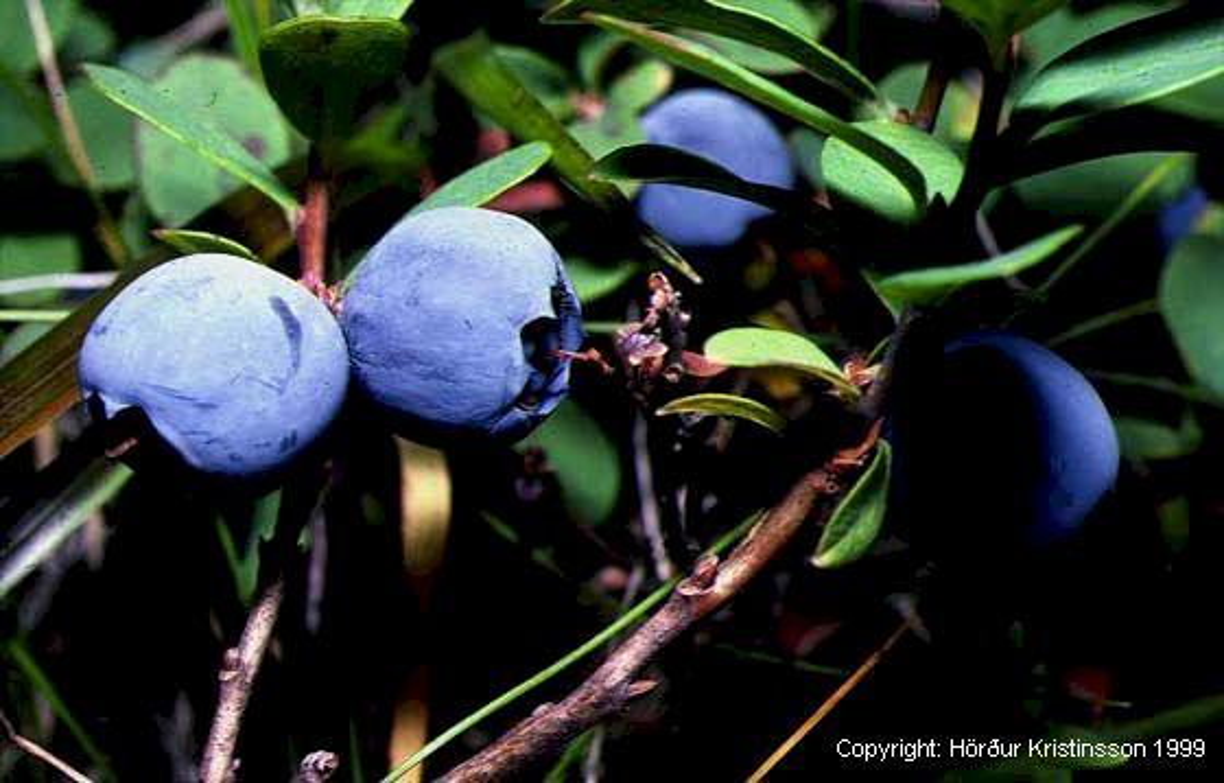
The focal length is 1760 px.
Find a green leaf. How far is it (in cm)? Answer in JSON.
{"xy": [768, 95], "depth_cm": 5.9}
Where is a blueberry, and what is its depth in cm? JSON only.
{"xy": [219, 361], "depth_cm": 5.9}
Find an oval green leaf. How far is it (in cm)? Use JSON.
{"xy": [189, 130], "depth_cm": 6.7}
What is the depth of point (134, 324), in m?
0.059
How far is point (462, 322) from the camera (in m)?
0.061
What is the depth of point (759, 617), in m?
0.087
